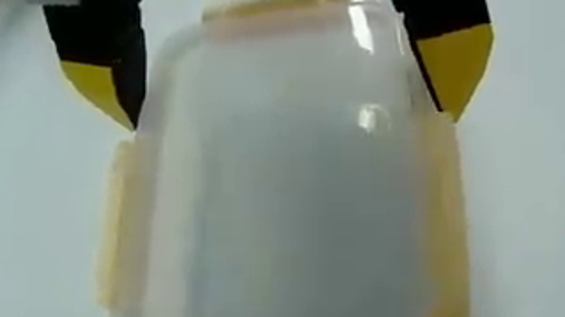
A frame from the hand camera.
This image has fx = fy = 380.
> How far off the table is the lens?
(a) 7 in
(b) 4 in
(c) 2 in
a
